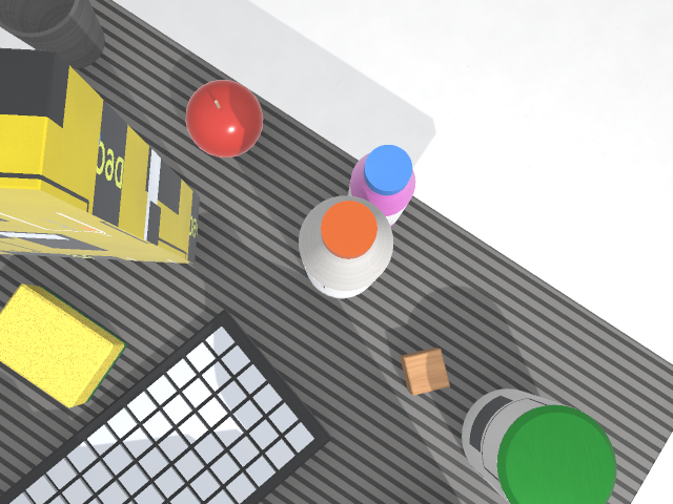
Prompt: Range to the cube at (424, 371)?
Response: 46.3 centimetres

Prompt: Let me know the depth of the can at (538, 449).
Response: 37.8 centimetres

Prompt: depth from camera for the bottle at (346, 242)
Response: 32.6 centimetres

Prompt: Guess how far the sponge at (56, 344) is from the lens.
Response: 45.6 centimetres

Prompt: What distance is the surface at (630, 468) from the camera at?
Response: 48.5 centimetres

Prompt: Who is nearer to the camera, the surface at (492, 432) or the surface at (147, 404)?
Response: The surface at (492, 432)

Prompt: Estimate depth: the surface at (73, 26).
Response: 45.2 centimetres

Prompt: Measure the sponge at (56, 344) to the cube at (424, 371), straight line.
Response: 27.3 centimetres

